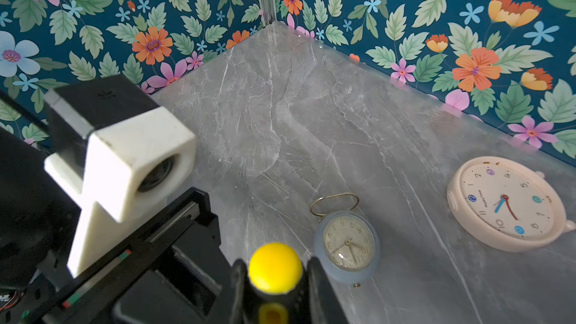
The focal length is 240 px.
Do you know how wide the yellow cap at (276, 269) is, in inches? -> 0.7in
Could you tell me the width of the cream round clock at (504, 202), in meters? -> 0.129m
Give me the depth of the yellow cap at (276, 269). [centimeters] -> 7.7cm
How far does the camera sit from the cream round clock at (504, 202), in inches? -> 13.2in
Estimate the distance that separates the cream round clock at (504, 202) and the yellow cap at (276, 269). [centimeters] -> 41.6cm
